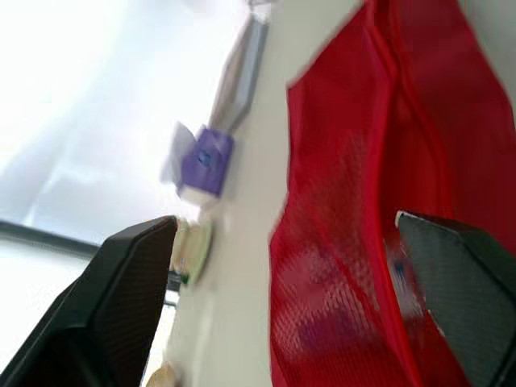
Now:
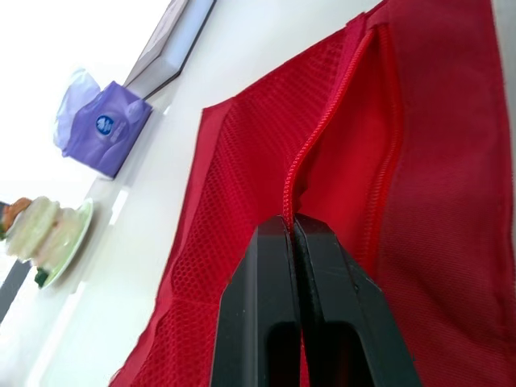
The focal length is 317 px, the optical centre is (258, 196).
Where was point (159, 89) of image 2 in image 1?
[236, 126]
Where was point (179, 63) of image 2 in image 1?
[245, 98]
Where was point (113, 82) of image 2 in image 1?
[203, 125]
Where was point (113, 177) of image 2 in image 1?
[218, 196]
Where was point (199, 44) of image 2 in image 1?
[257, 83]
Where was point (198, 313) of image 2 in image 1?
[318, 168]
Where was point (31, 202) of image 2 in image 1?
hidden
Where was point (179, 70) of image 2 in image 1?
[247, 104]
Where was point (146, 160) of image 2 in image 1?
[243, 165]
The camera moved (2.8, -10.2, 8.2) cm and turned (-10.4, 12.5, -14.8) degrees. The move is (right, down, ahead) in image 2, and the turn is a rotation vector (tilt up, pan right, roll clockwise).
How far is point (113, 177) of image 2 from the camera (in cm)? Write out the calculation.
Same point in image 1: (218, 196)
Lens distortion: small
Corrected for the turn = (218, 196) rotated by (10.4, -12.5, 14.8) degrees = (153, 116)
Shift in y = 116 - 177 = -61 px
Pixels from centre = 116 - 196 = -80 px
Depth = (focal length × move down - pixels from centre × move ahead) / shift = (317 × (-10.2) - (-80) × 8.2) / (-61) = (-3233.4 - (-656)) / (-61) = -2577.4 / (-61) = 42.3 cm
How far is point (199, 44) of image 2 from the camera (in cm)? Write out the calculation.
Same point in image 1: (257, 83)
Lens distortion: small
Corrected for the turn = (257, 83) rotated by (10.4, -12.5, 14.8) degrees = (224, 6)
Shift in y = 6 - 44 = -38 px
Pixels from centre = 6 - 196 = -190 px
Depth = (focal length × move down - pixels from centre × move ahead) / shift = (317 × (-10.2) - (-190) × 8.2) / (-38) = (-3233.4 - (-1558)) / (-38) = -1675.4 / (-38) = 44.1 cm
